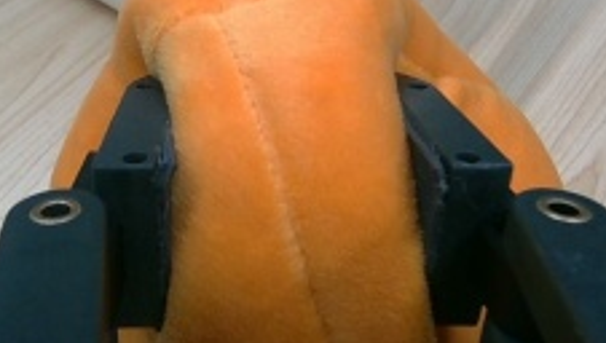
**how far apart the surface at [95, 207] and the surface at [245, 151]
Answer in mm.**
24

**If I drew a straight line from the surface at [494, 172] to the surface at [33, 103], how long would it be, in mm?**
230

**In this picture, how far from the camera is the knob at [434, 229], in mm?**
not found

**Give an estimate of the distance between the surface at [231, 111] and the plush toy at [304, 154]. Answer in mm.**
13

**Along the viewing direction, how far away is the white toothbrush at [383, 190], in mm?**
white toothbrush not found

